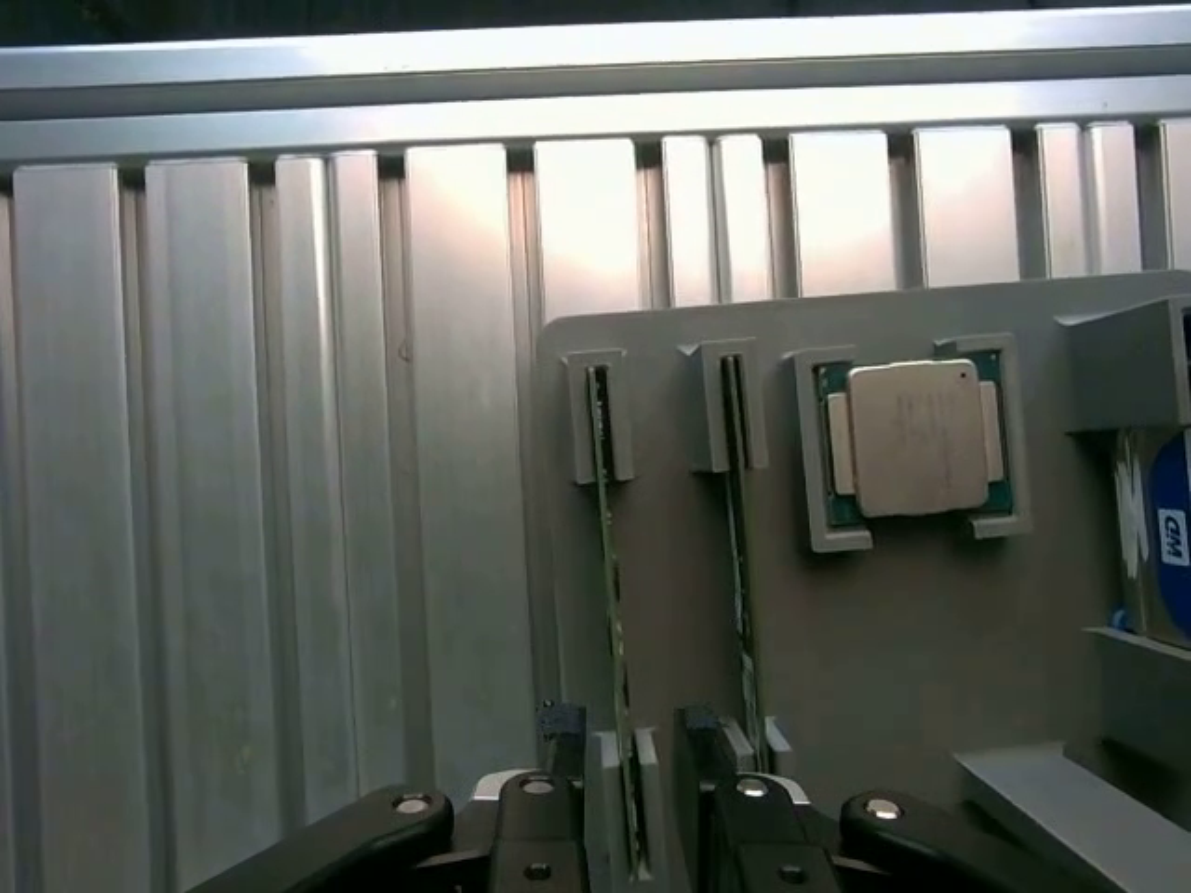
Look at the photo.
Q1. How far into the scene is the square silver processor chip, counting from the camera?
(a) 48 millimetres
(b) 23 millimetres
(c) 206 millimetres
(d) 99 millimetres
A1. c

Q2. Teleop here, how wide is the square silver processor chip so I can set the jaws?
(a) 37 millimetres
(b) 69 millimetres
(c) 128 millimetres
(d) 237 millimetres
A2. a

